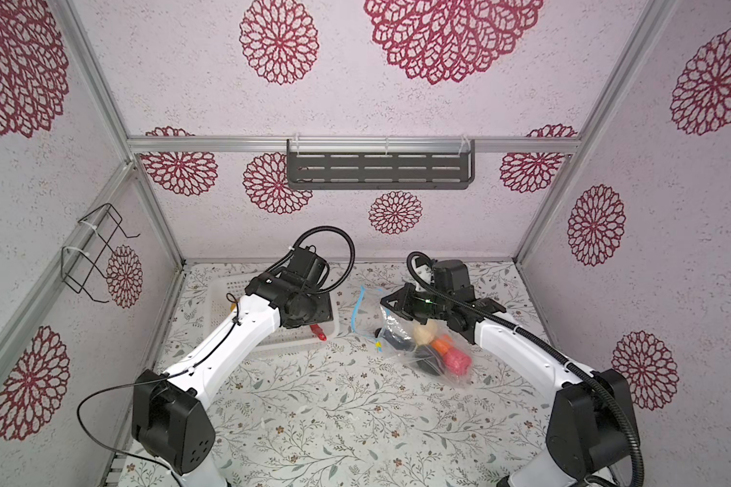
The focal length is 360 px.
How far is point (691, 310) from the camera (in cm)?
68.7
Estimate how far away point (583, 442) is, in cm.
44.8
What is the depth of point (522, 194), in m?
1.093
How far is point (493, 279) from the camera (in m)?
1.191
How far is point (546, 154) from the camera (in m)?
0.994
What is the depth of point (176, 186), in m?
1.055
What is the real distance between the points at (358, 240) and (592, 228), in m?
0.660
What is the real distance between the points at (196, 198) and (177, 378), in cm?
77.8
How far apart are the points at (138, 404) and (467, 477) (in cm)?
70.2
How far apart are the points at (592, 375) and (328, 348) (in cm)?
65.1
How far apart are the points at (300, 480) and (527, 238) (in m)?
1.016
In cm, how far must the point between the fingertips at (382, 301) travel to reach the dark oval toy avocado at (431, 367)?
20.4
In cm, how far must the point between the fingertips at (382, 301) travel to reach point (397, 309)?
10.6
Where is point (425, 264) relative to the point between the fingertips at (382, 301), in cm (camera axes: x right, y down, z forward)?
8.5, -8.2, -6.6
